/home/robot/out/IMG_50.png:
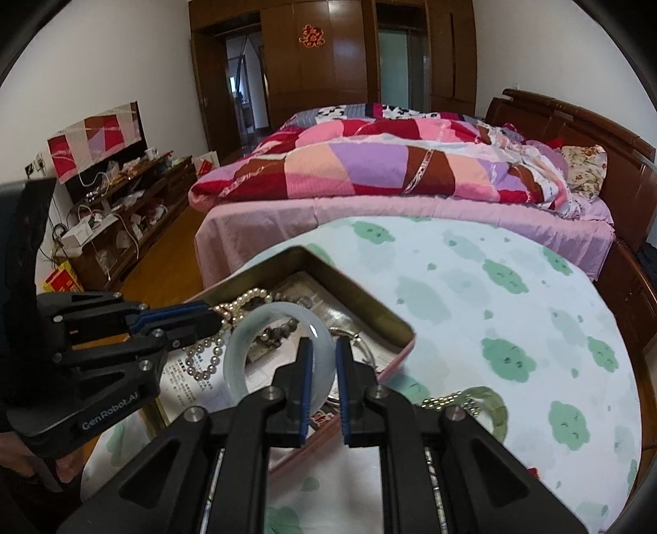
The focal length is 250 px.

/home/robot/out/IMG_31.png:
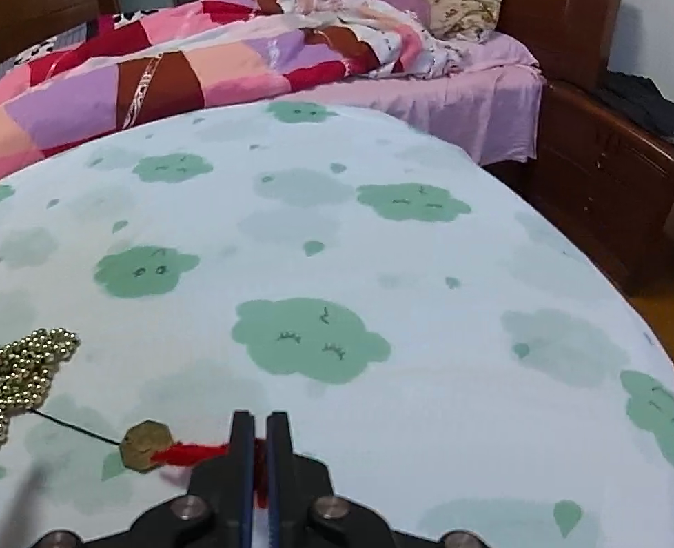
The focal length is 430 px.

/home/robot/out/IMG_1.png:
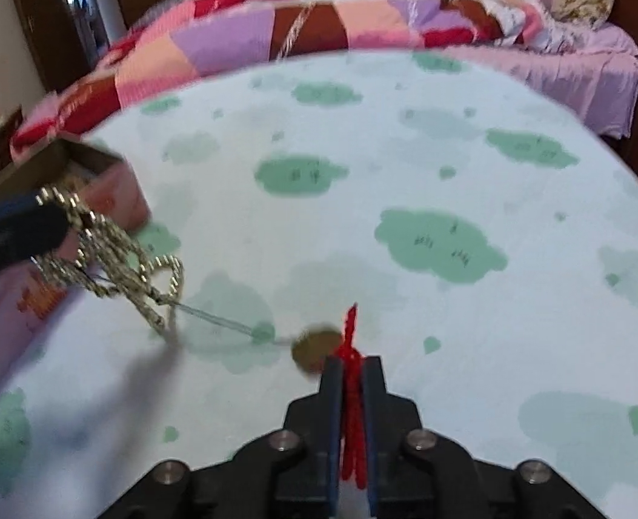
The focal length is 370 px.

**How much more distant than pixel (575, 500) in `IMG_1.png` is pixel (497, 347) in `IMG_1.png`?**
My estimate is 9.4 cm.

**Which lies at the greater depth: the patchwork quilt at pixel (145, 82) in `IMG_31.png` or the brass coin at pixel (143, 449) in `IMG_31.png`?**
Farther: the patchwork quilt

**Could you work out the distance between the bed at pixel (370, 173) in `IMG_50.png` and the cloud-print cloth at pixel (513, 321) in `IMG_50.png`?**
62.9 cm or so.

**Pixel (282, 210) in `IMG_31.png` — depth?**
25.5 cm or so.

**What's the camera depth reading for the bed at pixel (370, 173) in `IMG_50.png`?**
Looks like 71.3 cm.

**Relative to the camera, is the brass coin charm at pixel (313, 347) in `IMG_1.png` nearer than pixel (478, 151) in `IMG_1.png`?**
Yes

